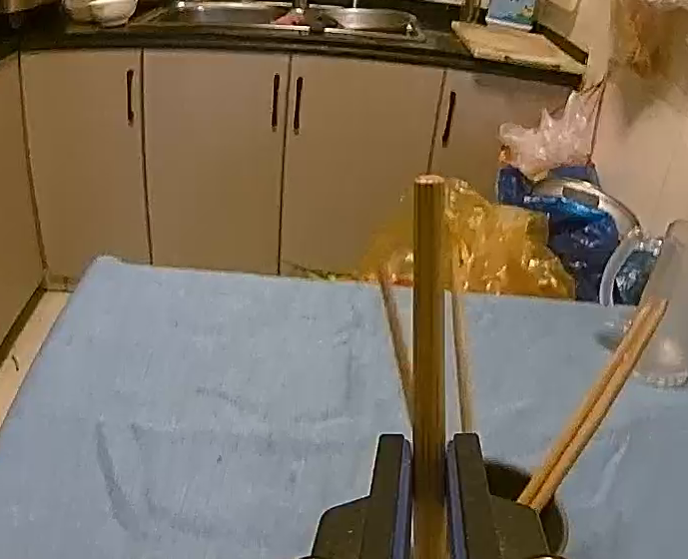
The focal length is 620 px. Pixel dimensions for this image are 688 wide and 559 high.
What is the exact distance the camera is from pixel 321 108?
1.44 meters

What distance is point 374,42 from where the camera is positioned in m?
1.36

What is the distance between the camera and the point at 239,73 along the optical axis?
1387 millimetres

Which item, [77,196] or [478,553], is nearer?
[478,553]

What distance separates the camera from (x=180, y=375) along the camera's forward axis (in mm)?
503

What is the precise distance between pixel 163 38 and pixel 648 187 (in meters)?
1.12

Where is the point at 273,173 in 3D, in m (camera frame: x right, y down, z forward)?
(-0.182, -0.268, 1.531)

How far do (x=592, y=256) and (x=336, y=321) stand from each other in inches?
21.77

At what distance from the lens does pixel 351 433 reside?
0.47 metres

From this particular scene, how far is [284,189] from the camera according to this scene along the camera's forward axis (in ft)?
5.11

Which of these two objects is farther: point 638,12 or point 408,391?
point 638,12

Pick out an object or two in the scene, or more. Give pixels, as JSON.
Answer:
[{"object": "holder", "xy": [556, 524]}]

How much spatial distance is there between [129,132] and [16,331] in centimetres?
63.9

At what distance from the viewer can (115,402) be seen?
0.47m

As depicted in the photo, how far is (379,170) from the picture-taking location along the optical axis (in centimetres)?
152.1

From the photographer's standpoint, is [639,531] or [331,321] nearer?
[639,531]

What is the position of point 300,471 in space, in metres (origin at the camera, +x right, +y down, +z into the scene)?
(-0.034, 0.140, 0.434)

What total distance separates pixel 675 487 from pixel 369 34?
1.25 meters
